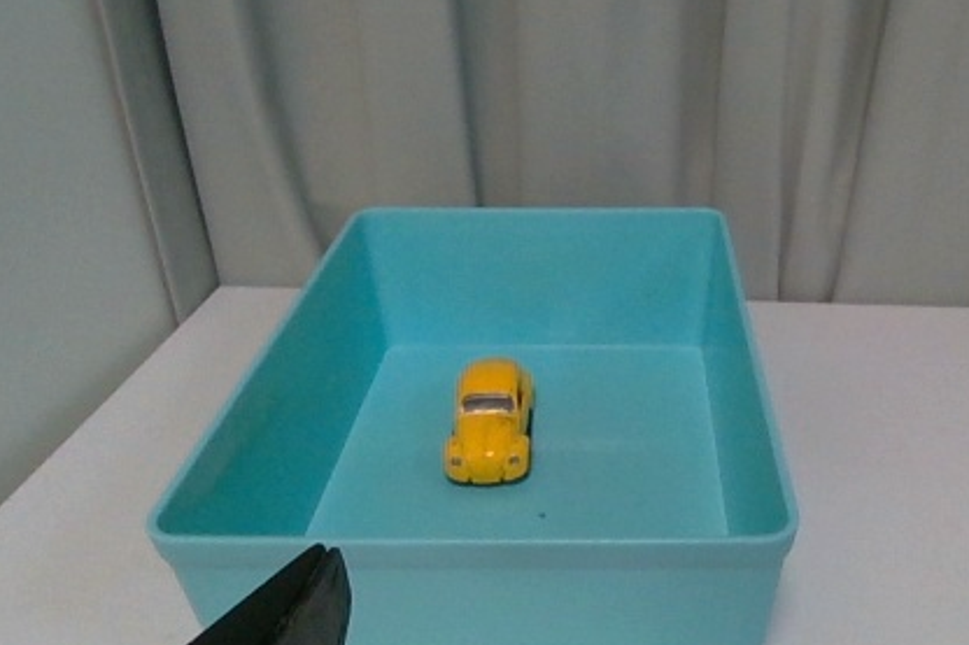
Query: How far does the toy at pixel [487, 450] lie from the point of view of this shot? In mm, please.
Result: 498 mm
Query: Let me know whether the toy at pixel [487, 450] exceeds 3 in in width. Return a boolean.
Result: false
